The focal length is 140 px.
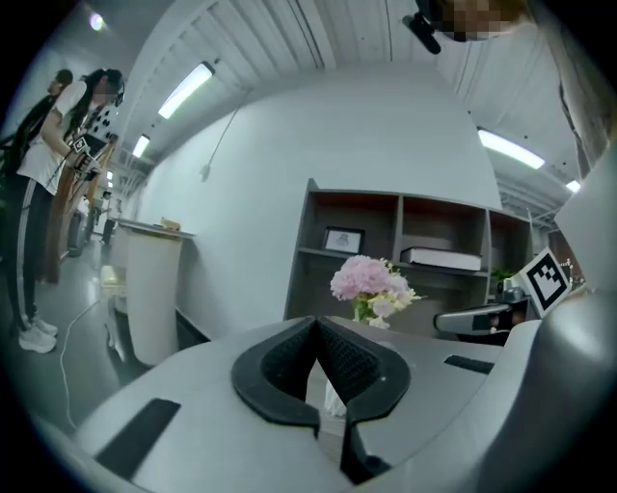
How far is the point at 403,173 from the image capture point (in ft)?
1.715

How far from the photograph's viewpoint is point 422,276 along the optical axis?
0.425 m

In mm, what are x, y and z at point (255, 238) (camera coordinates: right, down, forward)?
(-275, -41, 703)

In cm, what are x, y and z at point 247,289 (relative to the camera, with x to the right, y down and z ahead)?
(-31.7, 21.5, 67.9)

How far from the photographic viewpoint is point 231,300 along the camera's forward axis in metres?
0.704

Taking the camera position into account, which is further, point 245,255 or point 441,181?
point 245,255

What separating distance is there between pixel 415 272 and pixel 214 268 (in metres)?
1.002

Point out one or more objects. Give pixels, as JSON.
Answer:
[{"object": "flowers", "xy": [371, 282]}]

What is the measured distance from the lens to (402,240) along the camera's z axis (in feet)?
1.558

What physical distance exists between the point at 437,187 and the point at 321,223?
511 millimetres

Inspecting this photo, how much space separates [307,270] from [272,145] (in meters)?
0.788

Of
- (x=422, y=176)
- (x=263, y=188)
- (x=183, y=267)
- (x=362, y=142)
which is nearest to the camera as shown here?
(x=422, y=176)

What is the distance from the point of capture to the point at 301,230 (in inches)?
18.44

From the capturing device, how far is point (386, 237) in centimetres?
49.6

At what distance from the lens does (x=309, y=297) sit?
54.9 centimetres

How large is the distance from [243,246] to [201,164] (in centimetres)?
107.7

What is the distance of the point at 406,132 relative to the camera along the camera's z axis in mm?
539

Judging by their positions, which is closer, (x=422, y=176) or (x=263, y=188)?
(x=422, y=176)
